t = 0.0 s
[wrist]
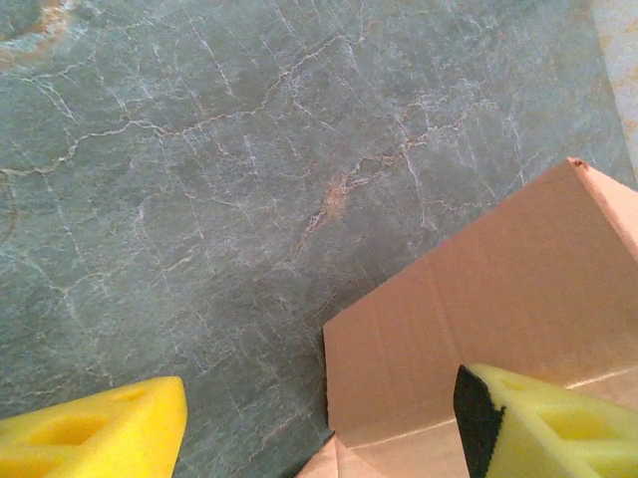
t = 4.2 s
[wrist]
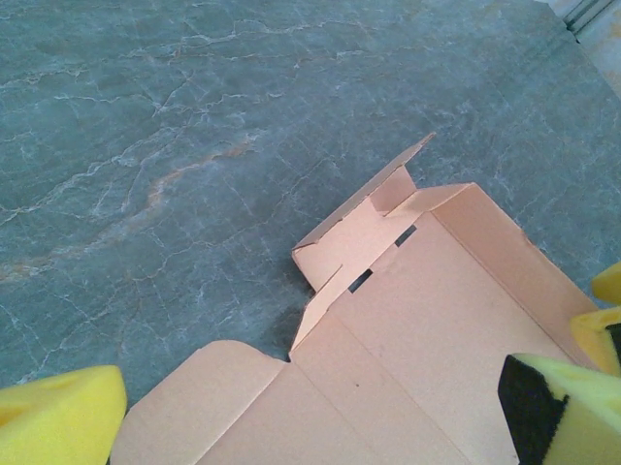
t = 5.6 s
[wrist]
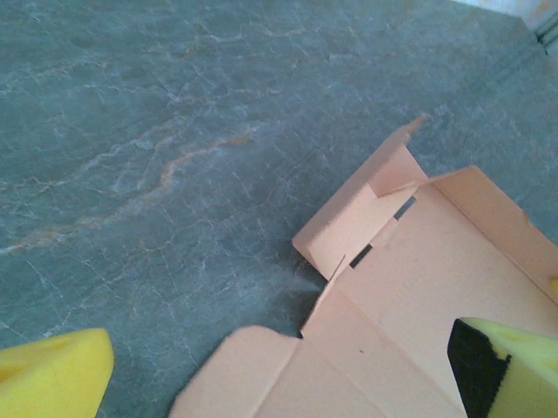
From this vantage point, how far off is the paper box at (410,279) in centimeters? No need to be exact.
Roughly 26cm.
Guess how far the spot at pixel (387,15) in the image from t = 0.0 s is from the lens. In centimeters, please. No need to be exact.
It's 22cm away.
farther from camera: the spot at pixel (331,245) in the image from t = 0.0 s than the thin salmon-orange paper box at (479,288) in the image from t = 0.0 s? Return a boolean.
True
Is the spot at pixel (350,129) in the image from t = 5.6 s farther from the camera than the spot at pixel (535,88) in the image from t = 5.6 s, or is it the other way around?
The spot at pixel (535,88) in the image from t = 5.6 s is the more distant one.
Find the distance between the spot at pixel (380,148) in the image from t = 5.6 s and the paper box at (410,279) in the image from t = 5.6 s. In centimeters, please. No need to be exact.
About 11cm, straight-line.
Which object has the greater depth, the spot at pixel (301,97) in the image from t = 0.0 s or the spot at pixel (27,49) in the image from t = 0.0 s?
The spot at pixel (301,97) in the image from t = 0.0 s.
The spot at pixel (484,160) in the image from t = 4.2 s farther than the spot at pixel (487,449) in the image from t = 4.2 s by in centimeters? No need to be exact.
Estimated 13cm.
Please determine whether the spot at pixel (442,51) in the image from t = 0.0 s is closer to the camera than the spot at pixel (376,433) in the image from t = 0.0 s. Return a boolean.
False
